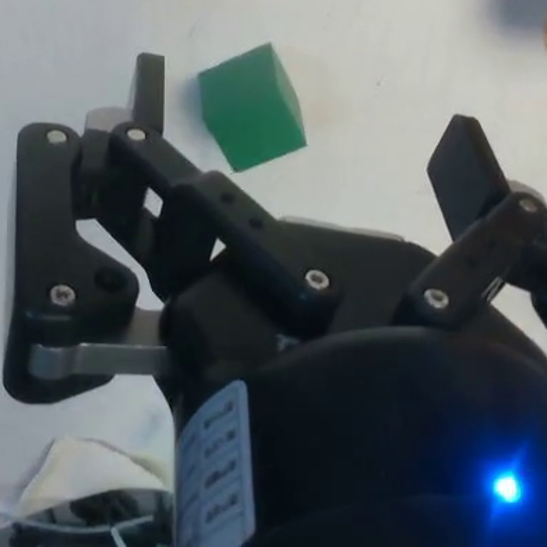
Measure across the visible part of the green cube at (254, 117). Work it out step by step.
Real span ≈ 6.8 cm
Edges: (229, 60), (272, 158)
Span in the image = √((272 - 229)² + (158 - 60)²) = 107 px
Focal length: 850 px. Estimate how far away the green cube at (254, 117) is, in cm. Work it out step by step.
Distance from the camera = focal length · real span / span in the image = 850 · 6.8 / 107 = 54.0 cm
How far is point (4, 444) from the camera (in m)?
0.826
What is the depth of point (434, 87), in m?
0.553
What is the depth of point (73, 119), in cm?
56.8
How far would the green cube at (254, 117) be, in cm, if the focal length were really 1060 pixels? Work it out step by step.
Distance from the camera = focal length · real span / span in the image = 1060 · 6.8 / 107 = 67.4 cm
